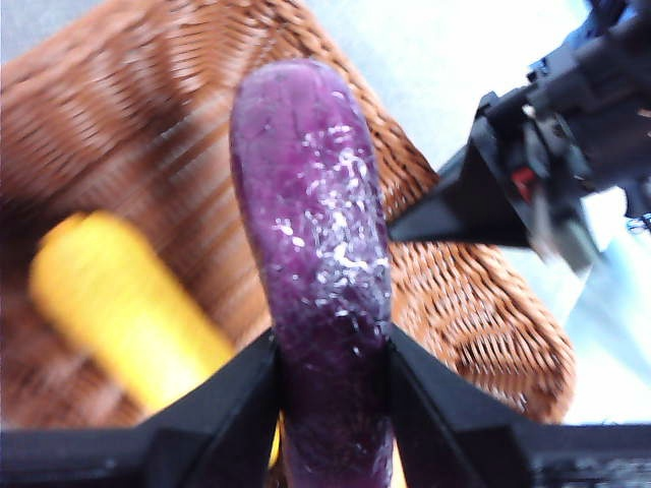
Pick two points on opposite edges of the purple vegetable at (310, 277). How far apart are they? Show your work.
Actual span ≈ 3.0 cm
Edge pixels: (264, 286), (388, 264)
Span in pixels = sqrt((388 - 264)^2 + (286 - 264)^2) = 126 px
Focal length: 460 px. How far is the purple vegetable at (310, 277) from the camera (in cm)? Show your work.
Distance = focal length * actual span / span in pixels = 460 * 3.0 / 126 = 11.0 cm
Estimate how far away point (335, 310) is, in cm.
10.6
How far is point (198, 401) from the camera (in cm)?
9.7
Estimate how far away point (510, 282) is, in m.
0.279
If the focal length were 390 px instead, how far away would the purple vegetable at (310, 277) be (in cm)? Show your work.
Distance = focal length * actual span / span in pixels = 390 * 3.0 / 126 = 9.3 cm
